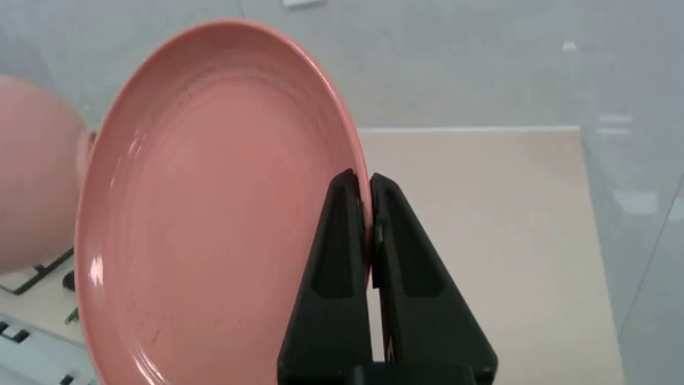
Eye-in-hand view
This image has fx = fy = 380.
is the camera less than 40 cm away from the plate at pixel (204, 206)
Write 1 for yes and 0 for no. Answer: 1
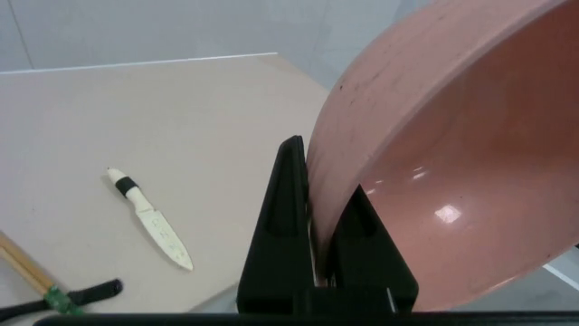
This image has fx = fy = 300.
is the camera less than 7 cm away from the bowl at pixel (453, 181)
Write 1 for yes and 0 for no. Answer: 0
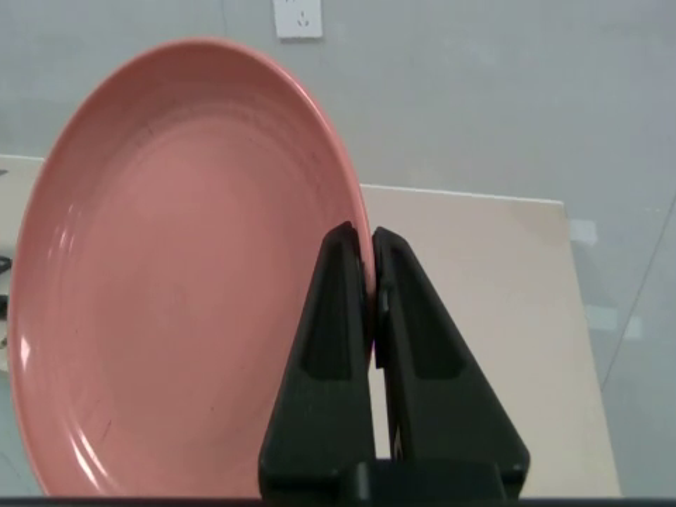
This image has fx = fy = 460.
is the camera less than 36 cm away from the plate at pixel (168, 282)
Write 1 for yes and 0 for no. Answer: 1
